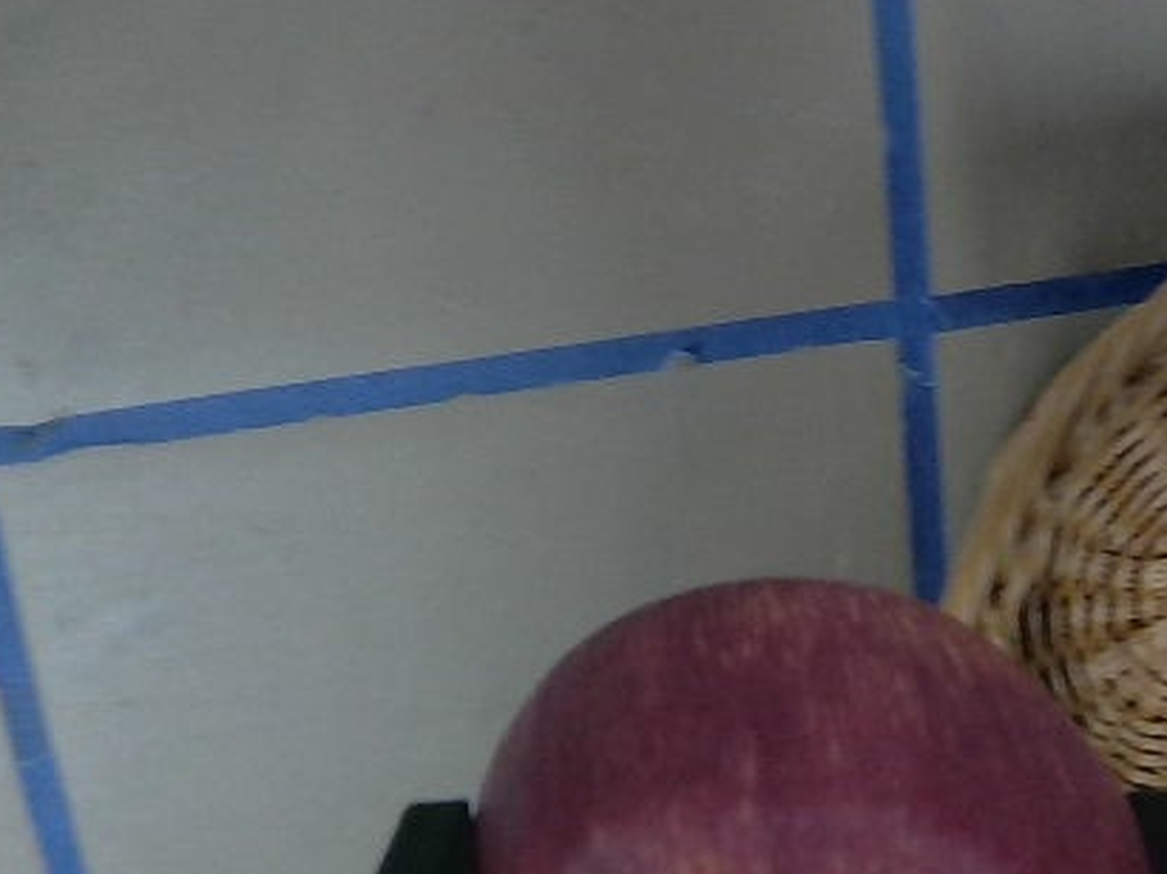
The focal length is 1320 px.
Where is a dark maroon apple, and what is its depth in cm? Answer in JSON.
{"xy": [793, 824], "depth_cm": 12.2}
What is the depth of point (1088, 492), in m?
0.34
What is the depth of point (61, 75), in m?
0.30
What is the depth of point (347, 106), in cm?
31.4
